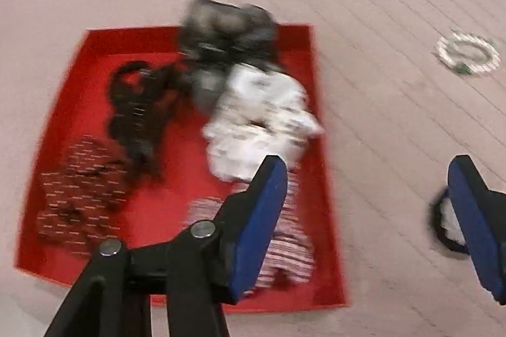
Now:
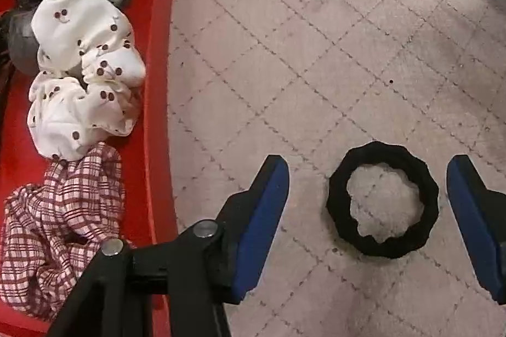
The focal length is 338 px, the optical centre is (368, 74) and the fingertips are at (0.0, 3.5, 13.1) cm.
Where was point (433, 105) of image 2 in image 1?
[496, 163]
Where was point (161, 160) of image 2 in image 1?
[327, 187]
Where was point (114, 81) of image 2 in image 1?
[301, 134]
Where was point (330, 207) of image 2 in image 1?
[429, 221]
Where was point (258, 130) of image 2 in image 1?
[385, 172]
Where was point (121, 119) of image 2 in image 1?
[298, 158]
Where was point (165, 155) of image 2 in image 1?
[329, 185]
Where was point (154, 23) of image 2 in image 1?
[316, 94]
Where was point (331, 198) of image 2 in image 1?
[430, 215]
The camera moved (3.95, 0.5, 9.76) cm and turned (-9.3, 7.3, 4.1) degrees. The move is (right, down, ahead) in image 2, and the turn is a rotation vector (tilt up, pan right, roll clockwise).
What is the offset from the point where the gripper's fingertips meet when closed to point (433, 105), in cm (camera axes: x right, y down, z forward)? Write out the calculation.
Match in image 1: (496, 163)
Lens distortion: too large to triangulate
Depth: about 19.7 cm
Right of the camera = (x - centre x) * depth / focal length = (433 - 368) * 19.7 / 338 = 3.8 cm
Down from the camera = (y - centre y) * depth / focal length = (105 - 74) * 19.7 / 338 = 1.8 cm
From the fingertips = (right, down, depth) - fingertips = (3.8, 1.8, 19.7) - (0.0, 3.5, 13.1) = (3.8, -1.7, 6.6) cm
Between the fingers? no
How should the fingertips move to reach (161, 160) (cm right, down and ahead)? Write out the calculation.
Match in image 1: (327, 187)
Lens distortion: too large to triangulate
Depth: about 12.8 cm
Right of the camera: about -9.3 cm
Down from the camera: about 3.9 cm
From the fingertips = (right, down, depth) - fingertips = (-9.3, 3.9, 12.8) - (0.0, 3.5, 13.1) = (-9.3, 0.4, -0.3) cm
Between the fingers? no
